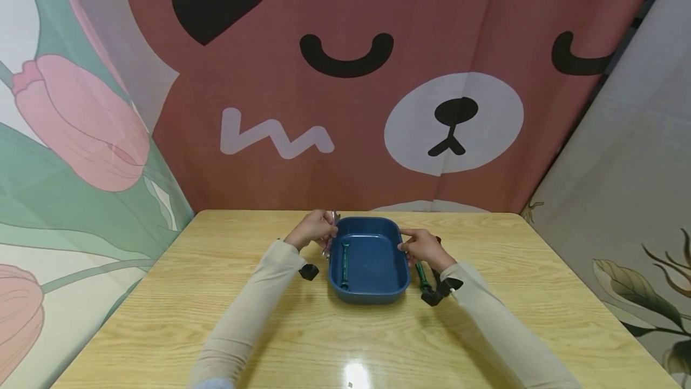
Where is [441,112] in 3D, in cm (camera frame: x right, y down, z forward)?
(23.1, -21.5, 59.8)

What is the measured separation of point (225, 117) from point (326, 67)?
10.81 inches

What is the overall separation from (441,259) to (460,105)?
39.3cm

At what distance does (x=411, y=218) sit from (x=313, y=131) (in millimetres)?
401

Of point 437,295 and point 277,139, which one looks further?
point 277,139

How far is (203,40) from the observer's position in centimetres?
50.9

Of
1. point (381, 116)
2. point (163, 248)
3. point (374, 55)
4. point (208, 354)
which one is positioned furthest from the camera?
point (163, 248)

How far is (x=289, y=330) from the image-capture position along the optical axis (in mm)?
480

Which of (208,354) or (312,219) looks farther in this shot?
(312,219)

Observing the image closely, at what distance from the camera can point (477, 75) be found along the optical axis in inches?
21.55

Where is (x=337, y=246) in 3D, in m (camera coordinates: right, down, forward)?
(-0.014, 0.150, 0.667)

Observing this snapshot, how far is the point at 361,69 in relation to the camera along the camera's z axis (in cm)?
53.4

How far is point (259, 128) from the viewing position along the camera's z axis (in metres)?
0.627

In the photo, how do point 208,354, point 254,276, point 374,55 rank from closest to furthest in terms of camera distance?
point 208,354
point 254,276
point 374,55

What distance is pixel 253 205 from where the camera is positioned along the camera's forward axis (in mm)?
817

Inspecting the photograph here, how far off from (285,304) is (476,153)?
612mm

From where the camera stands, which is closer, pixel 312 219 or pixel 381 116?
pixel 312 219

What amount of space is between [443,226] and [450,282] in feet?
1.069

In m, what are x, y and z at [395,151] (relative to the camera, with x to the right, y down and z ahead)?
(0.135, -0.125, 0.660)

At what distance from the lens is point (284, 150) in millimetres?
660

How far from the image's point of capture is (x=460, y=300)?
0.418 m

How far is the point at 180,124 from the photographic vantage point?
621 mm

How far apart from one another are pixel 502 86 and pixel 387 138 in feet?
0.892
